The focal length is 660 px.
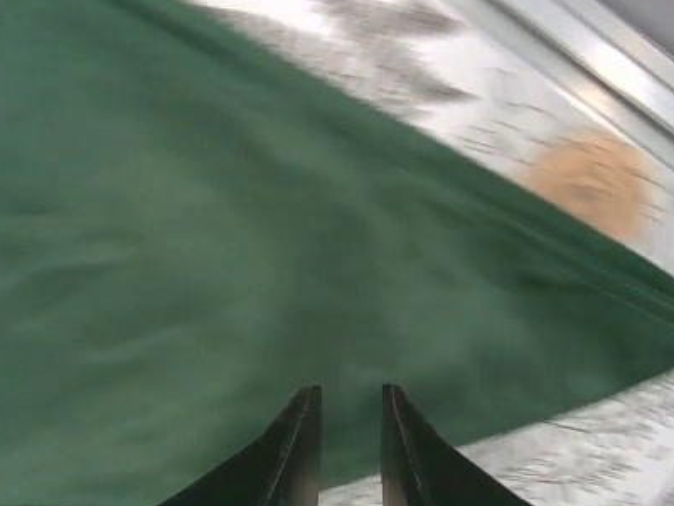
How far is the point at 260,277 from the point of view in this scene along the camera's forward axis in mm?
190

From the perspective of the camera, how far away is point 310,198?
188 mm

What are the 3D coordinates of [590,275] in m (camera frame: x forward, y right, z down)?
(0.186, 0.072, 0.007)

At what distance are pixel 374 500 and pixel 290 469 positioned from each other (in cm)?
11.6

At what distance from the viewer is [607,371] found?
0.188m

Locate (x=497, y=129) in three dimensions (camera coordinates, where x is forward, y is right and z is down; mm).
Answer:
(191, 46, -35)

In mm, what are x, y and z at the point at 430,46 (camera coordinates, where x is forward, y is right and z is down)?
(189, 26, -57)

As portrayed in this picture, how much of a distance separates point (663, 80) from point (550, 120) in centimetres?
4.8

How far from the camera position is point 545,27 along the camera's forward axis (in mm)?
197

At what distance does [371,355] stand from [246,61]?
0.088m

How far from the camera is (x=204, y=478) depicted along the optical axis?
91mm

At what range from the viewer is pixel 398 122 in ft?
0.618

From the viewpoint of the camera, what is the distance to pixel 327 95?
0.186 meters

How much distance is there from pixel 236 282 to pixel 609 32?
0.441 ft

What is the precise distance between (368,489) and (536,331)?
2.78 inches

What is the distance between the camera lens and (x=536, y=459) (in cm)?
20.0

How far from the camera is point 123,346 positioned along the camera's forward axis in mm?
190

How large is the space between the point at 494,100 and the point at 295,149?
0.058 m
